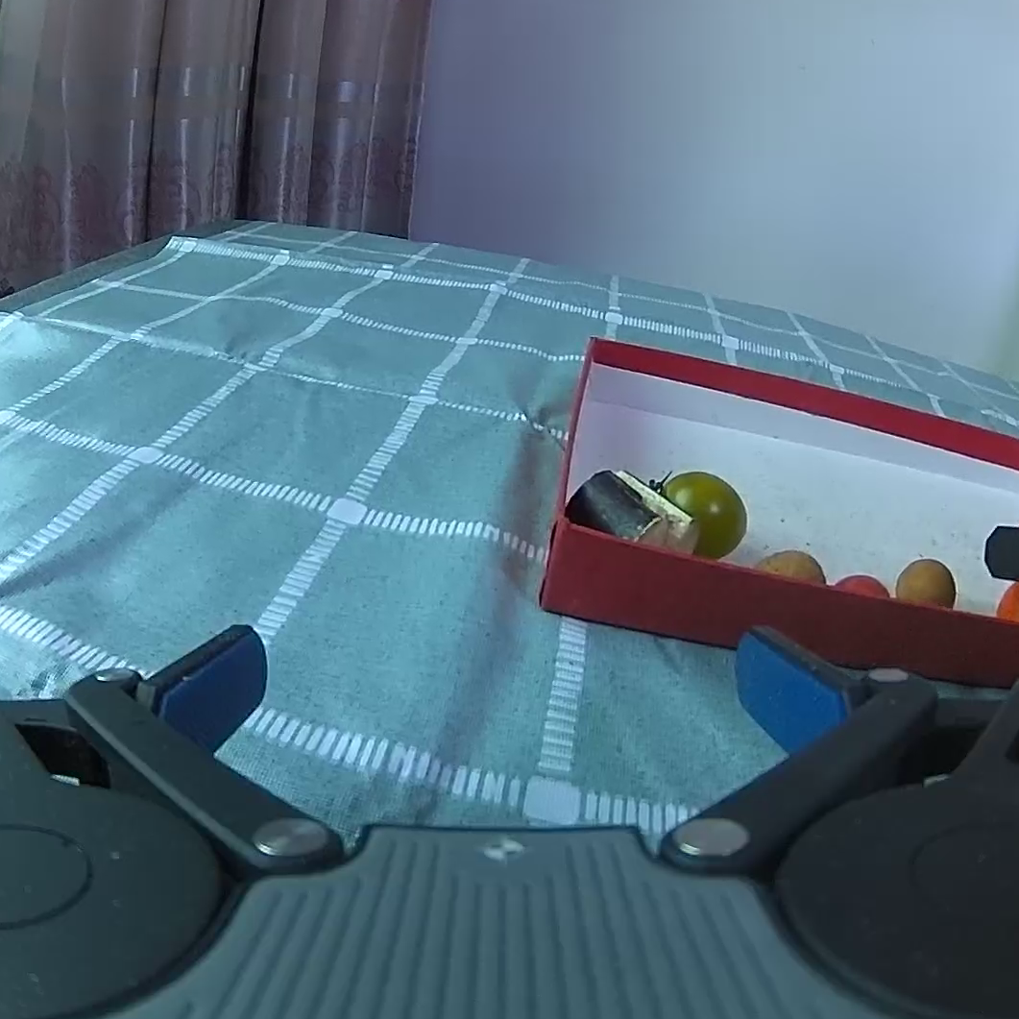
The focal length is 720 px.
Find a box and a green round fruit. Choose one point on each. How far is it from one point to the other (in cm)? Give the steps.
Box: at (866, 485), depth ≈ 33.7 cm
Green round fruit: at (701, 494), depth ≈ 24.8 cm
Gap in the image plane ≈ 11.7 cm
Depth gap = 33.7 - 24.8 = 8.9 cm
Distance = sqrt(gap in the image plane^2 + depth gap^2) = sqrt(11.7^2 + 8.9^2) = 14.7 cm
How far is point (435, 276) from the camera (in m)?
0.546
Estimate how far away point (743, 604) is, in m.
0.208
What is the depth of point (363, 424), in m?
0.320
